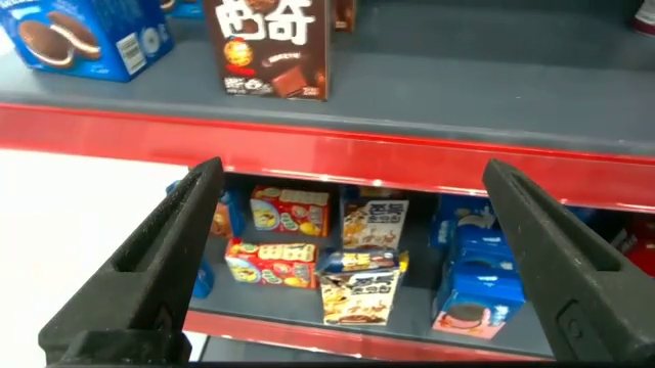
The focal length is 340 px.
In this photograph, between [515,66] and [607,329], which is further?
[515,66]

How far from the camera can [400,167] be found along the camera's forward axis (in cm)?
24.4

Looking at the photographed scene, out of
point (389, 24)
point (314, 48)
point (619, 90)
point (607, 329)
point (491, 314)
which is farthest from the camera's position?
point (491, 314)

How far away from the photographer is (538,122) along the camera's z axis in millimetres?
248

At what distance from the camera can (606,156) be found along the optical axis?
0.226 m

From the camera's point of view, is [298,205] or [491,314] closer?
[491,314]

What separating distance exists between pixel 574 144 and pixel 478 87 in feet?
0.286

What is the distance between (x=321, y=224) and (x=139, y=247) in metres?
0.532

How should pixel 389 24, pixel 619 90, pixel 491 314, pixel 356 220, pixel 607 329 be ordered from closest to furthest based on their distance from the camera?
pixel 607 329 → pixel 619 90 → pixel 389 24 → pixel 491 314 → pixel 356 220

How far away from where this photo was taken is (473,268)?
1.507ft

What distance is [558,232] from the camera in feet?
0.293

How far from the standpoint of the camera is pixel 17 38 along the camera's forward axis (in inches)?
11.00

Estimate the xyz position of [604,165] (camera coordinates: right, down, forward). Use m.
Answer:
(0.190, -0.016, 0.228)

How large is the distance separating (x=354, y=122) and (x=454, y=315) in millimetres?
362

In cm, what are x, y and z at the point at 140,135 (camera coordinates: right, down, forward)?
(-14.7, -4.1, 25.9)

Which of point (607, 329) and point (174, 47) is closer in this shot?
point (607, 329)

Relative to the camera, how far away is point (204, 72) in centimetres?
29.5

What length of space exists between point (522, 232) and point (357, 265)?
1.102 ft

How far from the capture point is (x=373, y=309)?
488 millimetres

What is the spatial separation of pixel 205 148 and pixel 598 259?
0.801ft

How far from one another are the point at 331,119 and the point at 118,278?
0.192 meters

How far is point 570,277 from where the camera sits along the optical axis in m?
0.080

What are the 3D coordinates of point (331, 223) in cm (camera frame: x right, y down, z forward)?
(0.6, 6.9, 64.6)
